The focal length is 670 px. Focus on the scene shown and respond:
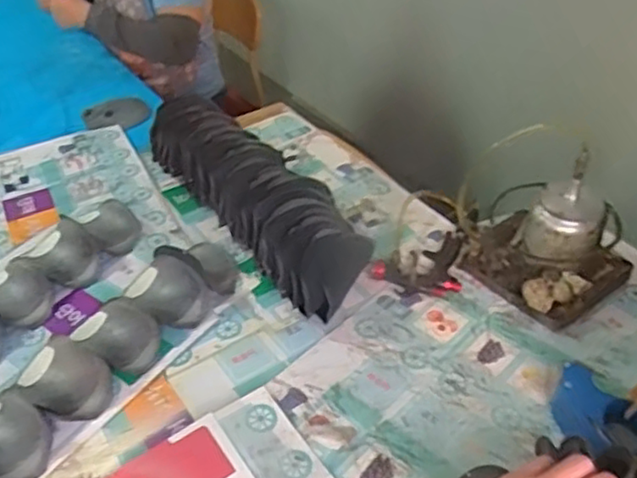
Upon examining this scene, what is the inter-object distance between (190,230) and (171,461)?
49.4 cm

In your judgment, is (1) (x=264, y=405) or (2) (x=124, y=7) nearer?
(1) (x=264, y=405)

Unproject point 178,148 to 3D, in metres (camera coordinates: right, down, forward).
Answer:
(-0.271, -0.174, 1.299)

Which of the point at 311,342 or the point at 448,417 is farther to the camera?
the point at 311,342

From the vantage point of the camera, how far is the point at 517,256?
1090mm

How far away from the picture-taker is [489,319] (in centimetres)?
104.6

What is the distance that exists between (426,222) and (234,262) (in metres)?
0.351

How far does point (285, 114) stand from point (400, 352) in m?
0.739

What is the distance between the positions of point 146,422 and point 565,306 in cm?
63.3

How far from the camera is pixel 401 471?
840mm

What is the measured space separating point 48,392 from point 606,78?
1806mm

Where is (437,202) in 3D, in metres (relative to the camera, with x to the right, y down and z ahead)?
(0.213, -0.064, 1.209)

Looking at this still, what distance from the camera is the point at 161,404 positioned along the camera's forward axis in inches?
36.51

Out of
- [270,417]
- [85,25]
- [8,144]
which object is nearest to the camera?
[270,417]

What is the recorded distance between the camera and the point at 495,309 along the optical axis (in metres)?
1.064

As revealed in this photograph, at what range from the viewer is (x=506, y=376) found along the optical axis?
95.6 cm

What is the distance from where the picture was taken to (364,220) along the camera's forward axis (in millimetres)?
1255

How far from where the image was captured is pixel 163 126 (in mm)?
1325

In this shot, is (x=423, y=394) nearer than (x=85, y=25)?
Yes

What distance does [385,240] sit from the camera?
115.2 cm

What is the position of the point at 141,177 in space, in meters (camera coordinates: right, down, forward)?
(-0.353, -0.122, 1.337)

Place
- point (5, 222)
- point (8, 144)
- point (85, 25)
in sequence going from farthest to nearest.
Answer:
point (85, 25) > point (8, 144) > point (5, 222)

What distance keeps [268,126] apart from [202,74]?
636 mm
